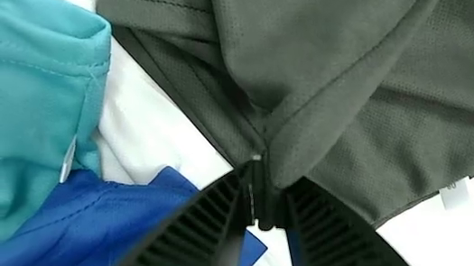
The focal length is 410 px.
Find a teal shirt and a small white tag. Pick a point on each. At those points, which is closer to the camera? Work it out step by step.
Teal shirt: at (45, 107), depth ≈ 16.3 cm
Small white tag: at (456, 193), depth ≈ 21.1 cm
Depths: 16.3 < 21.1
Answer: teal shirt
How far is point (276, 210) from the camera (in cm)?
12.2
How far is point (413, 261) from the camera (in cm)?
23.6
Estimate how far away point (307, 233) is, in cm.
9.9
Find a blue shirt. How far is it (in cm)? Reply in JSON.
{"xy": [89, 233], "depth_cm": 16.9}
